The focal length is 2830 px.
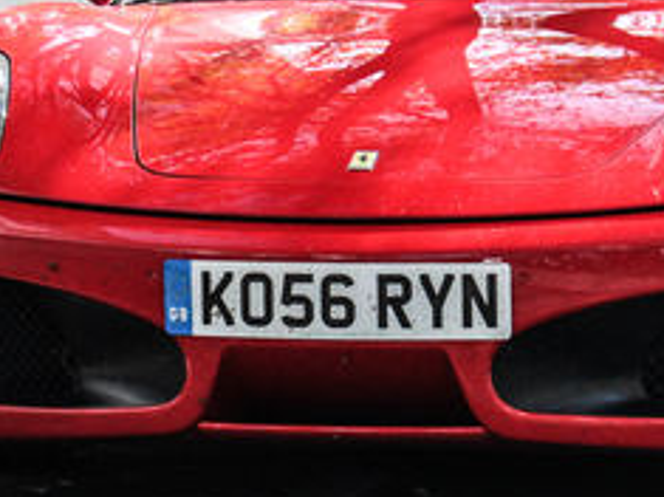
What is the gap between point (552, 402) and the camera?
4762 millimetres

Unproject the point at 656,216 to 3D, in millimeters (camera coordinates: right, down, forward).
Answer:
(542, -54, 4700)

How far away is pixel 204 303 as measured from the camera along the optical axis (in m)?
4.78

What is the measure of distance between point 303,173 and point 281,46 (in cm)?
52

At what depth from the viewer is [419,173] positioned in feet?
15.8

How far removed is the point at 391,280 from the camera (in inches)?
185

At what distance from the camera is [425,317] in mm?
4696

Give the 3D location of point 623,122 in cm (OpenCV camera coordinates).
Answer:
(50, -22, 487)

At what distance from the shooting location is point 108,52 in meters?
5.38

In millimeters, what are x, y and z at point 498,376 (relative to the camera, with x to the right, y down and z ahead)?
(280, 216, 4741)

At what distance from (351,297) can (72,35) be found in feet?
3.58

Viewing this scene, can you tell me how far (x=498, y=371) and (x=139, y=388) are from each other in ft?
2.12

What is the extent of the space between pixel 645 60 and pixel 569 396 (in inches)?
27.1

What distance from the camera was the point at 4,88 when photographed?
17.4 feet

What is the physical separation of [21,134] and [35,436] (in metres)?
0.55

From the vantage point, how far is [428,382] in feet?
15.6

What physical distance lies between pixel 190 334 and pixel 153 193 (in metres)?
0.27

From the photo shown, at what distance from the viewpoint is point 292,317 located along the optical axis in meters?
4.73
